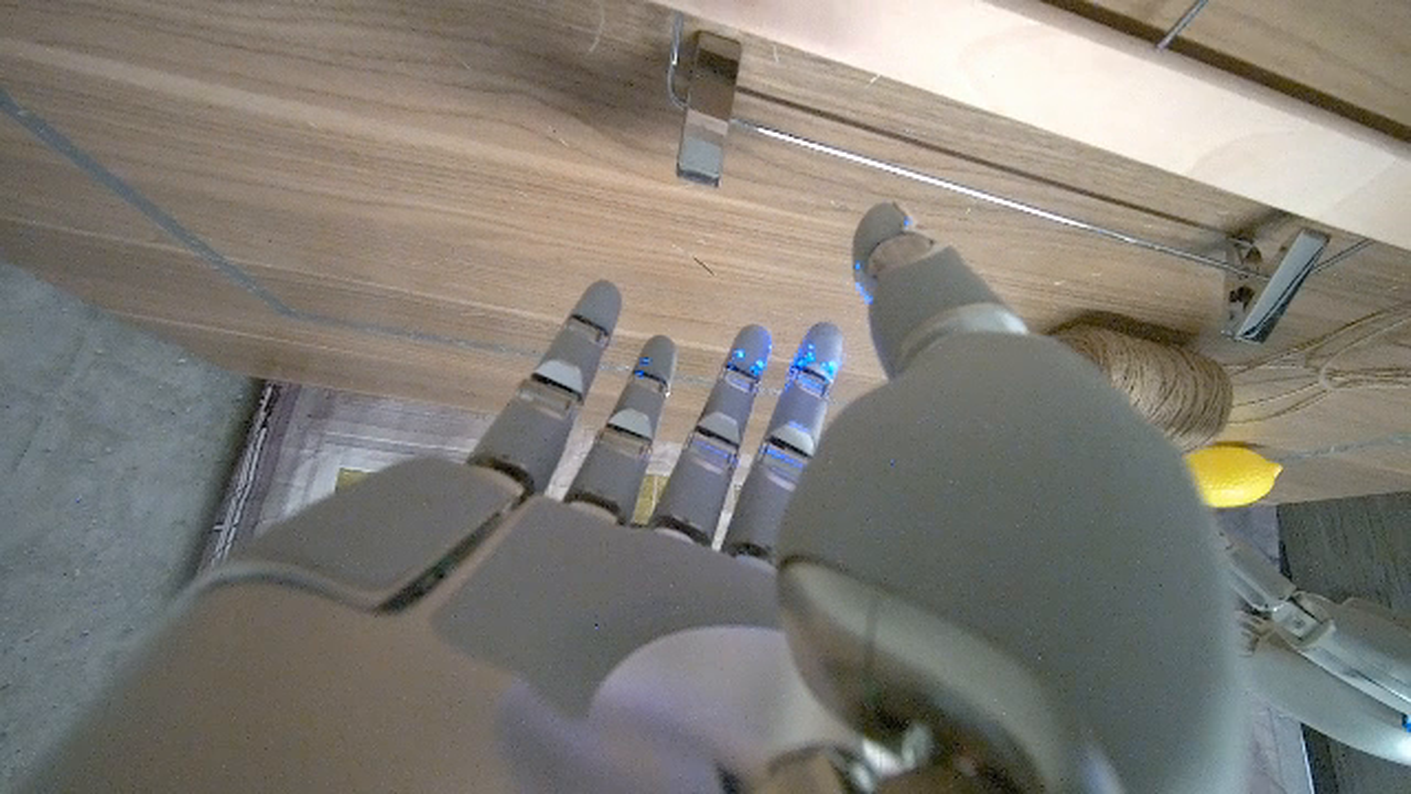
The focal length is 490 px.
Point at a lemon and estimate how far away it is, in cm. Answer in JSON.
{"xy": [1231, 473], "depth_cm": 49.0}
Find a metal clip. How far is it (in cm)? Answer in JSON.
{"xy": [717, 51], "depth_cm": 18.7}
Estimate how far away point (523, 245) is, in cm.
32.8
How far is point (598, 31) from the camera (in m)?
0.190
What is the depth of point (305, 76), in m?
0.220
